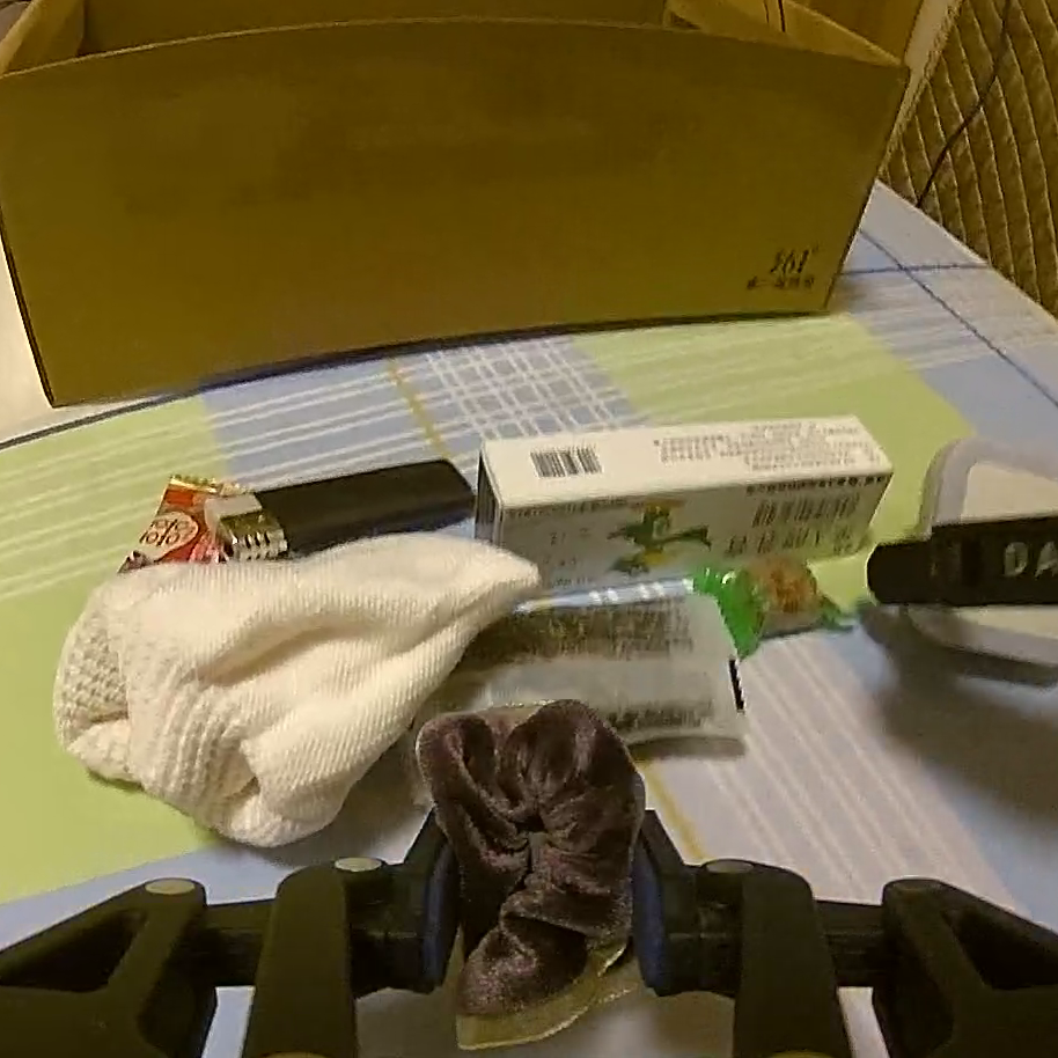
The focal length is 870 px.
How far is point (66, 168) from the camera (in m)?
0.20
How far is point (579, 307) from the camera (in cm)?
32.3
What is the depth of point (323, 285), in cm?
27.5
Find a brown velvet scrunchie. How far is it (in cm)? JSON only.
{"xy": [542, 795], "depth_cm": 13.5}
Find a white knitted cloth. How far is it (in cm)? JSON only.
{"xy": [245, 691], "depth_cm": 16.0}
